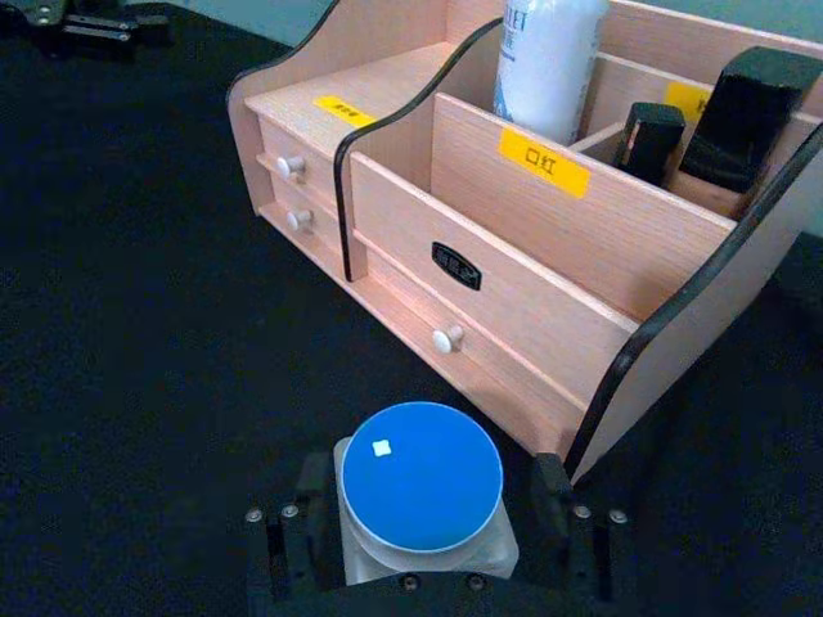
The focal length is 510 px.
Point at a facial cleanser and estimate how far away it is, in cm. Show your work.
Location: (547, 66)
Edge pixels: (500, 52), (591, 74)
Span in pixels = sqrt((591 - 500)^2 + (74 - 52)^2) = 94 px
True span: about 4.3 cm
Distance from the camera = focal length * true span / span in pixels = 510 * 4.3 / 94 = 23.3 cm
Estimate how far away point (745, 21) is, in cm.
31.9
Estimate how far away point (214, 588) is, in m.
0.193
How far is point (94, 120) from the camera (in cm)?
47.4
